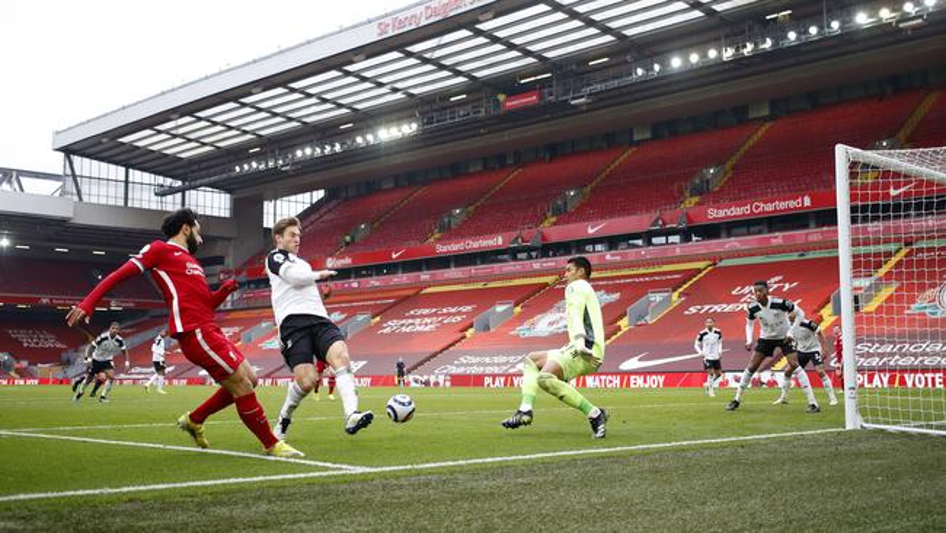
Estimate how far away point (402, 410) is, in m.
8.414
